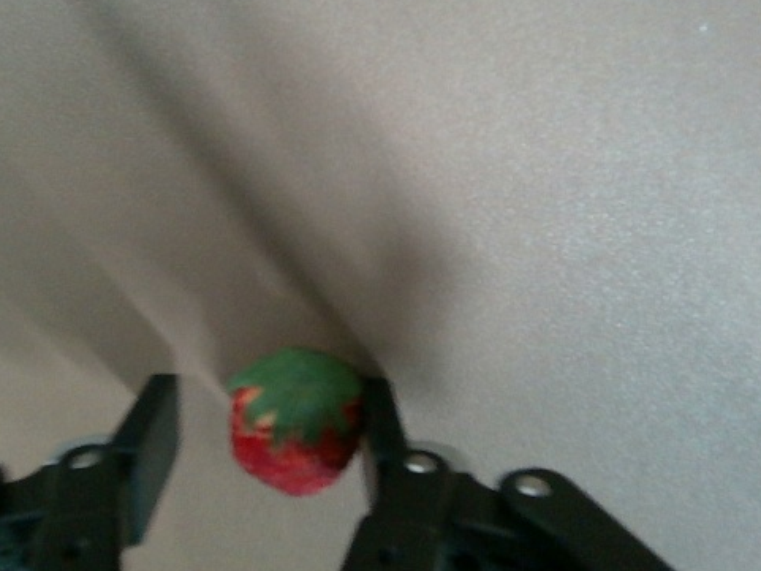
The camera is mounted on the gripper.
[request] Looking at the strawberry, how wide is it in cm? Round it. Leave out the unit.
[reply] 3
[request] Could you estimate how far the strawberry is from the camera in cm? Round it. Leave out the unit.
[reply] 13
